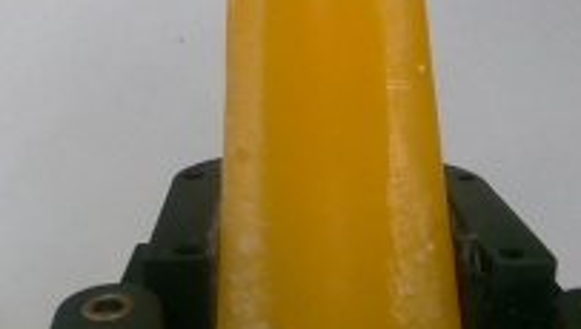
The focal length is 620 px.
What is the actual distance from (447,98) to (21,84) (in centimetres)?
20.5

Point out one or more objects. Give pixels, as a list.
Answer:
- sponge (342,238)

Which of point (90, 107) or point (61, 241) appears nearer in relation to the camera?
point (61, 241)

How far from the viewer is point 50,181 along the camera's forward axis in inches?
11.05

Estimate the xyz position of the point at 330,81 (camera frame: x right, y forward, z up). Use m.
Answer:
(0.006, 0.092, 0.012)

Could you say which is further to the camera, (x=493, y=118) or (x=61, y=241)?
(x=493, y=118)

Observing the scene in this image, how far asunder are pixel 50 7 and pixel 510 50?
0.232m

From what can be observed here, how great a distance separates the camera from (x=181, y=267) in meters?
0.079

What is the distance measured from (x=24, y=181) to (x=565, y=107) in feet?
0.828

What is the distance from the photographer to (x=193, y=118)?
0.295 m

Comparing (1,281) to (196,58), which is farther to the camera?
(196,58)

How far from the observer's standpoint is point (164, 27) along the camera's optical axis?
31.9cm

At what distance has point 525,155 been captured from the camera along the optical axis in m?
0.285

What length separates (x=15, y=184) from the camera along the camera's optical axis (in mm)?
280

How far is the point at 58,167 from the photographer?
284 millimetres

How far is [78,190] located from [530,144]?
0.677 feet

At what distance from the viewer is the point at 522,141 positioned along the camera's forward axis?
0.288 metres

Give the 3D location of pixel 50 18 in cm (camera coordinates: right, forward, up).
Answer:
(-12.2, 32.2, 7.3)
